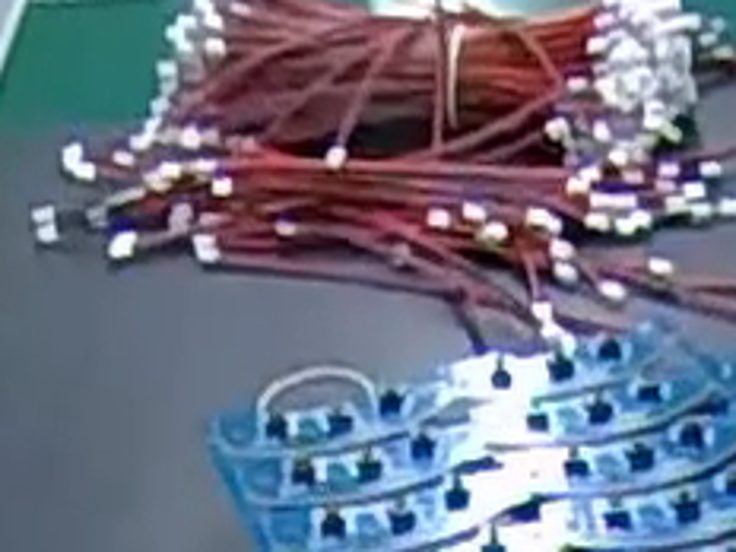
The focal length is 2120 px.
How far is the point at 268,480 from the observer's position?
0.537 m

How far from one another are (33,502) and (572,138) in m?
0.235

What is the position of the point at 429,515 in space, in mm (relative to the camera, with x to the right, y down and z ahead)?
(15, 59, 518)

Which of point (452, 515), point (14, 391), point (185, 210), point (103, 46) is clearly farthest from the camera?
point (103, 46)

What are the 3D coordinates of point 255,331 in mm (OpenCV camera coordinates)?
(-36, 18, 676)

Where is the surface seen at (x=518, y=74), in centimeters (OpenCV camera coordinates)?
(5.3, -7.0, 73.7)

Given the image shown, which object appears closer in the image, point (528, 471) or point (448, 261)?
point (528, 471)

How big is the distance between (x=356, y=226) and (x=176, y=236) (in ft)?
0.208

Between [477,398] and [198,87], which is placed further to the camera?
[198,87]

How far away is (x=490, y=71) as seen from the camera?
2.455ft

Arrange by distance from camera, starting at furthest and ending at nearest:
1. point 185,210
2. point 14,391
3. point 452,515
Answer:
point 185,210
point 14,391
point 452,515

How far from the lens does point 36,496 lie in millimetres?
589

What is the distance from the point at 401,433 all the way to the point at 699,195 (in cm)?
20.6

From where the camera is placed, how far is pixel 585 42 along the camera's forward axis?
72.8 cm

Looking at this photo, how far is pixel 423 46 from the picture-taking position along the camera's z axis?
755mm

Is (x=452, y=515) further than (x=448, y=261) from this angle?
No

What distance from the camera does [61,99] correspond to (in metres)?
1.028

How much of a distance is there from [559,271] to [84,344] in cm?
15.4

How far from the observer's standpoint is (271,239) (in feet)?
2.344

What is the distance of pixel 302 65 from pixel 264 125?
0.026 m

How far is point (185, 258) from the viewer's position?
0.718m

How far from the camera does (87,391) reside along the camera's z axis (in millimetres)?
648

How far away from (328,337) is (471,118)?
0.124 metres
